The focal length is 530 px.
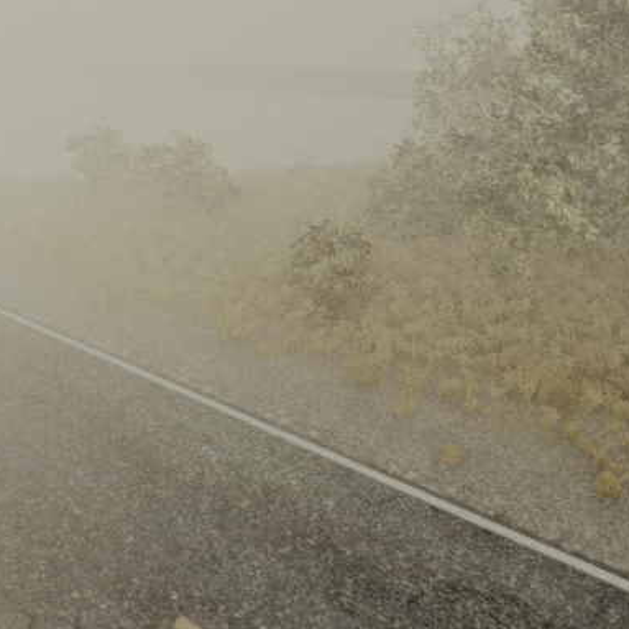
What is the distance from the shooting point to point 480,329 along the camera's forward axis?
13.6m

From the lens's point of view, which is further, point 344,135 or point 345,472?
point 344,135

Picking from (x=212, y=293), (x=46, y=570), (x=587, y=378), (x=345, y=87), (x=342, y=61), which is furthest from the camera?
(x=342, y=61)

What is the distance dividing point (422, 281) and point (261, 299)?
183 inches

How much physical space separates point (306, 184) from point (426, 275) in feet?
27.2

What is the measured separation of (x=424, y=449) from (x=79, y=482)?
21.9 feet

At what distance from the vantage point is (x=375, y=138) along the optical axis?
28.2 m

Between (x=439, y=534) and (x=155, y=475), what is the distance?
17.5 ft

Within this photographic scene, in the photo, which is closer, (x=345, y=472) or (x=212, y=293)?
(x=345, y=472)

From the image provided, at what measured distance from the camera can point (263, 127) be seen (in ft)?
107

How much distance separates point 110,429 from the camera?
1175 cm

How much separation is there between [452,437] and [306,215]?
35.0 feet

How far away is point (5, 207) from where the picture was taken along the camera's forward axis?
2297 centimetres

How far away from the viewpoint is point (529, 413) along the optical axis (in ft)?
36.7

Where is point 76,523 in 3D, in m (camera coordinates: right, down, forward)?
(-4.17, 3.58, 9.98)

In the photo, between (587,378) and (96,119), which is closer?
(587,378)

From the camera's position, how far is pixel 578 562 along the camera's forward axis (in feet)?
28.0

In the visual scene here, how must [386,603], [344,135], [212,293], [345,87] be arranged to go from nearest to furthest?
[386,603]
[212,293]
[344,135]
[345,87]

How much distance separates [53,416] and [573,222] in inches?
462

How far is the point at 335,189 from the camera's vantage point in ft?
71.6

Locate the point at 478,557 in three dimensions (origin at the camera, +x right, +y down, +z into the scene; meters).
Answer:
(2.60, 3.75, 8.73)

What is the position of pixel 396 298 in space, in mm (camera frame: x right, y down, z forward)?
(2360, -541, 14933)
